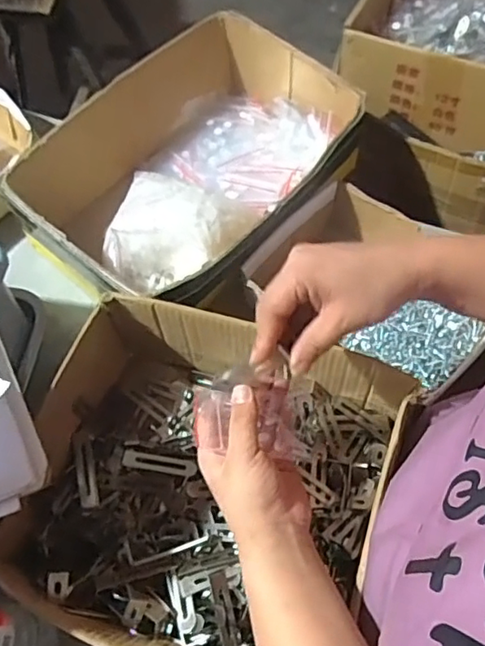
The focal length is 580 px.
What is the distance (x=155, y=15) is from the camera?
1.92m

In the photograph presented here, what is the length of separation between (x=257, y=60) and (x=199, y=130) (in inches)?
4.23

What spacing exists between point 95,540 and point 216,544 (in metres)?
0.11

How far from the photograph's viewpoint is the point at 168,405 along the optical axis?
0.61m

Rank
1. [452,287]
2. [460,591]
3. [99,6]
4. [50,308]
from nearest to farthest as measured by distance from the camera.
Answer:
1. [460,591]
2. [452,287]
3. [50,308]
4. [99,6]

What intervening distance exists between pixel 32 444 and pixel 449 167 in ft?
1.85

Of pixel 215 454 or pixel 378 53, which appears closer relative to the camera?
pixel 215 454

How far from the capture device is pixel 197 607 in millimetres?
455

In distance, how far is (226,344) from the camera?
552mm

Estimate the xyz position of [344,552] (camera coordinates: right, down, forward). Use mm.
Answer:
(87, 195, 463)

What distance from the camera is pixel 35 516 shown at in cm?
51.1

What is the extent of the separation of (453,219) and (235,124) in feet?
1.01

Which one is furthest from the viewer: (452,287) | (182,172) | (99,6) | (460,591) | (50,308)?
(99,6)

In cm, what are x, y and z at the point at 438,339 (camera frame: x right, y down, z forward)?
(21.3, 2.0, 61.2)

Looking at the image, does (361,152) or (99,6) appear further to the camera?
(99,6)

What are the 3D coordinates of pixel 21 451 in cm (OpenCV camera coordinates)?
(-16.3, 9.9, 44.0)

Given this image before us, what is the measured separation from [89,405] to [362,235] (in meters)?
0.36

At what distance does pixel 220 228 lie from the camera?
0.64 metres

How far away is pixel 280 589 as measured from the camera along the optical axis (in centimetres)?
36.5

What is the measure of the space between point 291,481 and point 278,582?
0.284 ft

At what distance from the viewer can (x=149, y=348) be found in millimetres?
630

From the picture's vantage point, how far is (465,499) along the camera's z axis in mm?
287

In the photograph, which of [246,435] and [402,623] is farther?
[246,435]
